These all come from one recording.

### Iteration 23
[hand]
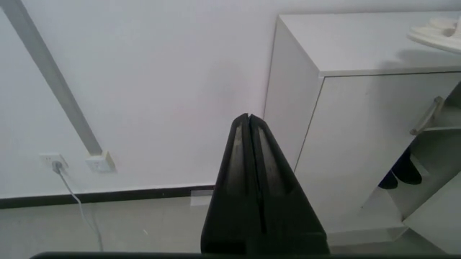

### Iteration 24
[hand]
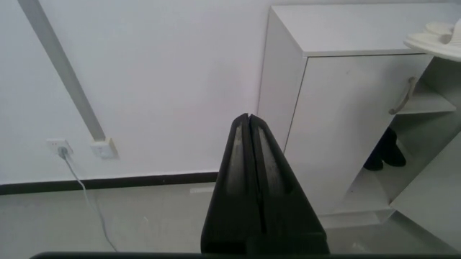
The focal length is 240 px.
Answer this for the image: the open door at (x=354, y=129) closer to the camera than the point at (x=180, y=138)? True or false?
True
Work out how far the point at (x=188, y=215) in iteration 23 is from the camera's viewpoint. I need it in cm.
104 centimetres
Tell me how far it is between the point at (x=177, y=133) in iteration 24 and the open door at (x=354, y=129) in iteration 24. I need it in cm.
61 centimetres
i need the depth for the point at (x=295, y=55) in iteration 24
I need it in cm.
45 centimetres
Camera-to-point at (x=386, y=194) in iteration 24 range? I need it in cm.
96 centimetres
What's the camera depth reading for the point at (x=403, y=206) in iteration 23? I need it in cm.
88 centimetres
